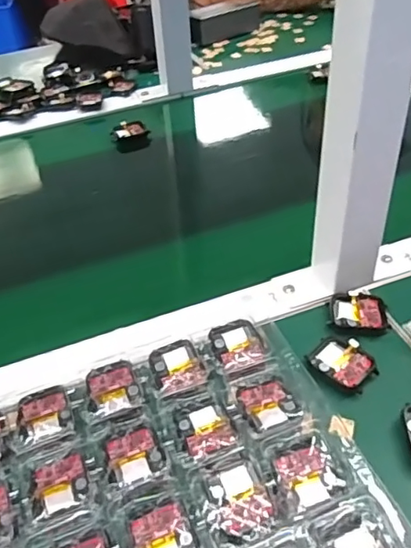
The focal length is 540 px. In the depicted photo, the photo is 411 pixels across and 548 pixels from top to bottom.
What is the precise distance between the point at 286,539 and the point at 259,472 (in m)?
0.040

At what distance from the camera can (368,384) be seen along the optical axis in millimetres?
398

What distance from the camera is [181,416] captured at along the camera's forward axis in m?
0.375

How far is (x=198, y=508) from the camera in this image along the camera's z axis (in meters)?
0.329

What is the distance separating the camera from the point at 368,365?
0.405 meters

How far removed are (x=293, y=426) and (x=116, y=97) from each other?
55.8 centimetres

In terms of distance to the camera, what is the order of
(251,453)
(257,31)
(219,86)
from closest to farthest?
(251,453) < (219,86) < (257,31)

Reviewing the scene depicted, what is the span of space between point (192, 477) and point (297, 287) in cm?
19.3

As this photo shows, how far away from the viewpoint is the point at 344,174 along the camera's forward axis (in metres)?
0.394

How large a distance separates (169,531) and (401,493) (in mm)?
145

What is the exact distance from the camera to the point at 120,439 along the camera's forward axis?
366mm

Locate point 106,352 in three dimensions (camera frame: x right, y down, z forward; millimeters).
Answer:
(-77, 61, 423)

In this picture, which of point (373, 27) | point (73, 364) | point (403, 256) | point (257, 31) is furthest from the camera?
point (257, 31)

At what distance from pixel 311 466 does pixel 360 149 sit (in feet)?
0.691

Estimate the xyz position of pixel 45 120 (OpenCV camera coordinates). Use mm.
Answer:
(-222, -211, 735)

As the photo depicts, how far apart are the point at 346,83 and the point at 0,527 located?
352mm

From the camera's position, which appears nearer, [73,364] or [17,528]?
[17,528]

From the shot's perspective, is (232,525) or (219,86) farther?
(219,86)

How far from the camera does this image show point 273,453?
0.350 metres

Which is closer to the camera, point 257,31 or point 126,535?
point 126,535

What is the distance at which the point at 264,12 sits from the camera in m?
0.988

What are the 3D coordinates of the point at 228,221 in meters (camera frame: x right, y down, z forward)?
(0.041, -0.096, 0.977)

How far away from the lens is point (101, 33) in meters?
0.840
